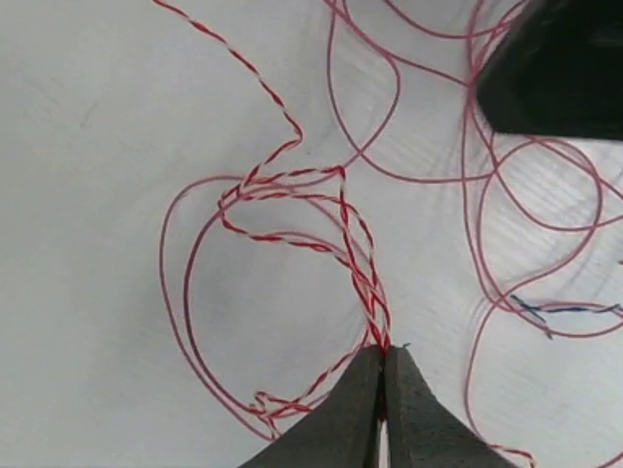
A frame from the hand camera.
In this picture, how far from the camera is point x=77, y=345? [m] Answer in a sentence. Point x=77, y=345 sits 0.258 meters from the camera.
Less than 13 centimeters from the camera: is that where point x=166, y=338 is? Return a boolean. False
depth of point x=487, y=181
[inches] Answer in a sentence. In this image, the depth of point x=487, y=181 is roughly 9.5 inches.
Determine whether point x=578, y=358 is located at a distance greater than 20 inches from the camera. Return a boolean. False
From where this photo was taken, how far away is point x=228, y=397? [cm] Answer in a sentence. Seen from the camera, point x=228, y=397 lies at a depth of 26.0 centimeters.
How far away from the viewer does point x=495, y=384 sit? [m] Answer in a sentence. In camera coordinates, point x=495, y=384 has a depth of 0.256 meters.
